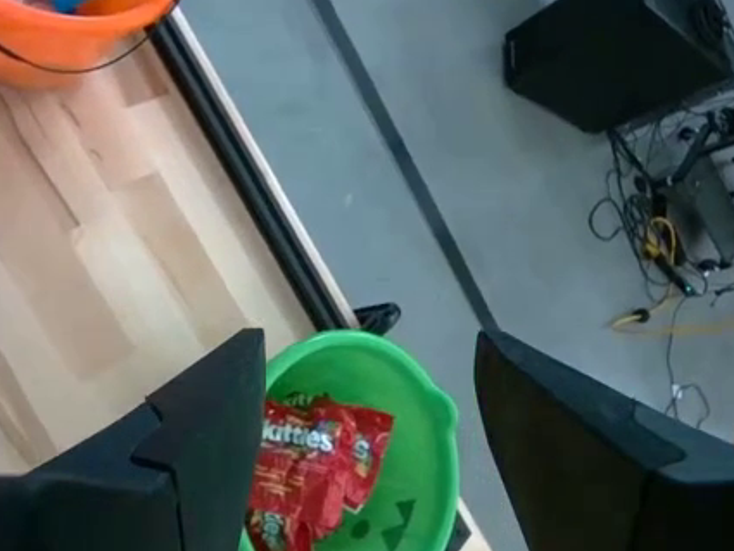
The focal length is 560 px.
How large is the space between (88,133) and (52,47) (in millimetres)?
120

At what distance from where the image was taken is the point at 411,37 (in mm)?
2001

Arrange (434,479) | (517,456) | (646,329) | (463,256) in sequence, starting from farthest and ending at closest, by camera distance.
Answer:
(646,329)
(463,256)
(434,479)
(517,456)

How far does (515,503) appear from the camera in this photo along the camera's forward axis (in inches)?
3.65

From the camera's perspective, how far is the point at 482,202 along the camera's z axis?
2.05 meters

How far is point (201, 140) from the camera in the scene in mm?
465

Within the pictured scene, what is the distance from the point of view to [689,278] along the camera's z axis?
111.03 inches

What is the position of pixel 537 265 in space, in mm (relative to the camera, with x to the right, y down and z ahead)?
(646, -41, 2182)

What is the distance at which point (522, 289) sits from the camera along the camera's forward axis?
2.09 meters

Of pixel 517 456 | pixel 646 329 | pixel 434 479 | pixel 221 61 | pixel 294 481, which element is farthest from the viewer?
pixel 646 329

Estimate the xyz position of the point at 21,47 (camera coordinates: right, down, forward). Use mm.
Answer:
(-193, -127, 298)

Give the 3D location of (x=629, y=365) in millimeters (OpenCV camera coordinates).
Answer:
(1092, 374, 2419)

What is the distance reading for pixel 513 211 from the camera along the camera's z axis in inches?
84.58

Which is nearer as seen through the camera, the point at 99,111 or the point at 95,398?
the point at 95,398

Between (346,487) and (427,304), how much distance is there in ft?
4.66

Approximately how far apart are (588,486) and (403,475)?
352mm

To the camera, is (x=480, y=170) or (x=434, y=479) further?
(x=480, y=170)

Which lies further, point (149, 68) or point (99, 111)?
point (149, 68)

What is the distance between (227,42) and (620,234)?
1916 mm

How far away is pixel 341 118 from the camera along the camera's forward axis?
1.72 m

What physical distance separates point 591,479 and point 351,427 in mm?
310

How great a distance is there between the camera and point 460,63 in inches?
84.15

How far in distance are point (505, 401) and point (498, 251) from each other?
6.594 ft
